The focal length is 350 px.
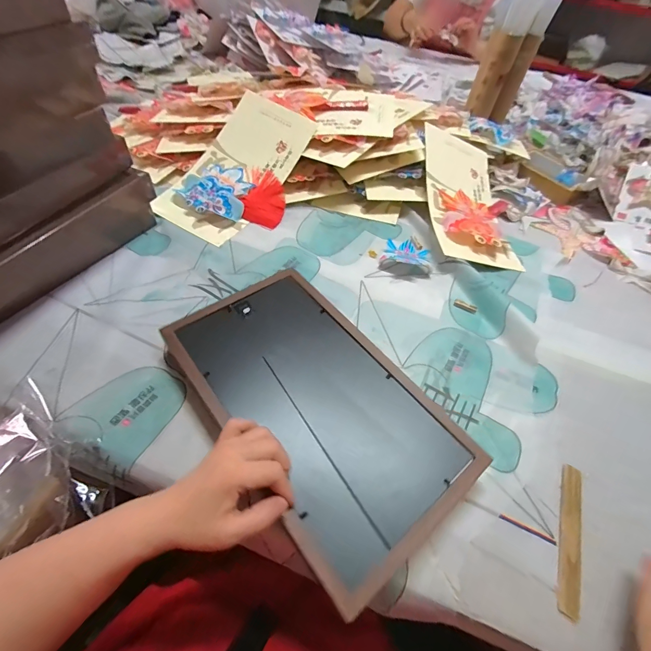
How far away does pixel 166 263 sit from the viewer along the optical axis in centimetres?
54.9

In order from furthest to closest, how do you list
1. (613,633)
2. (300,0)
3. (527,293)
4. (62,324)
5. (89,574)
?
(300,0) > (527,293) > (62,324) > (613,633) > (89,574)

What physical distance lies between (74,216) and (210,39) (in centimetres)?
102.0

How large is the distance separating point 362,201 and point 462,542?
23.14 inches

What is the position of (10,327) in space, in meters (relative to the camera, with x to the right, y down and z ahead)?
(-0.420, 0.003, 0.460)

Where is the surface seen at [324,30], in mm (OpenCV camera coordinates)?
(-2, -890, 1041)

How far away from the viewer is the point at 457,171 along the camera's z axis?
70.8 centimetres

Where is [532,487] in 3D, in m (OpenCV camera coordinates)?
(0.229, 0.179, 0.382)

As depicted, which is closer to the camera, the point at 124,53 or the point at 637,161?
the point at 637,161

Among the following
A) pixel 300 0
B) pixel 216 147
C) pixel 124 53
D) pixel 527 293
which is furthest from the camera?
pixel 300 0

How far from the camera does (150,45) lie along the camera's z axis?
1.075m

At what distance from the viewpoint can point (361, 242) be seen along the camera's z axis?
627 mm

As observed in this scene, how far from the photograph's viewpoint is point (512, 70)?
0.824 metres

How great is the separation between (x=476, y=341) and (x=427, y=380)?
0.109 m

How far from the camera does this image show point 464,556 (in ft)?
1.106

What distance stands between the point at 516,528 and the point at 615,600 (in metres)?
0.093

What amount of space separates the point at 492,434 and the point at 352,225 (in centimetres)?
43.1

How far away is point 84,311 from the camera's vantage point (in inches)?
18.95

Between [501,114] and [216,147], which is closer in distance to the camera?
[216,147]

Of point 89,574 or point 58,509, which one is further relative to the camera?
point 58,509

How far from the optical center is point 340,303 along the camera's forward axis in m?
0.525

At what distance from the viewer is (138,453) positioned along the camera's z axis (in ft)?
1.226

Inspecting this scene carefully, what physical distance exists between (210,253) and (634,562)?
0.644 m
